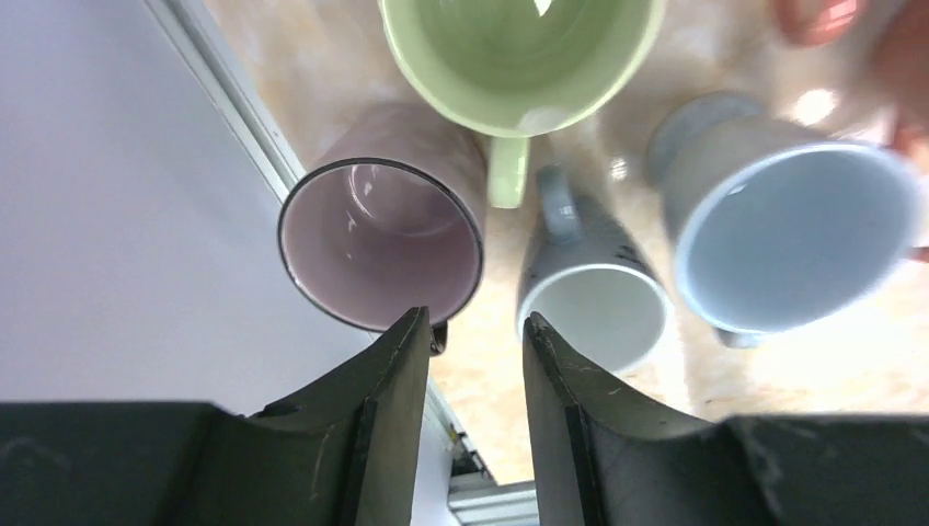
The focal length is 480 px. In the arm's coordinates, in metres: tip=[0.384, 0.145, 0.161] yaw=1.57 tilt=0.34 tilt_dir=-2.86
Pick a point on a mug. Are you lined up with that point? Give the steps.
Mug: pixel (592, 287)
Where the gripper would land: (485, 238)
Gap right in the image ≈ 0.052 m
Gap up in the image ≈ -0.037 m
Image right, in the arm's axes = (cos(yaw), sin(yaw)) = (cos(1.57), sin(1.57)) = (0.001, 1.000)
Image up, in the arm's axes = (-sin(yaw), cos(yaw)) = (-1.000, 0.001)
Move = gap right × image right + gap up × image up = 0.052 × (0.001, 1.000) + (-0.037) × (-1.000, 0.001) = (0.037, 0.052) m
Target = tip + move = (0.384, 0.145) + (0.037, 0.052) = (0.421, 0.197) m
Length of the move = √(0.037² + 0.052²) = 0.064 m
Lined up (within 0.02 m)? 0.064 ≥ 0.02, so no
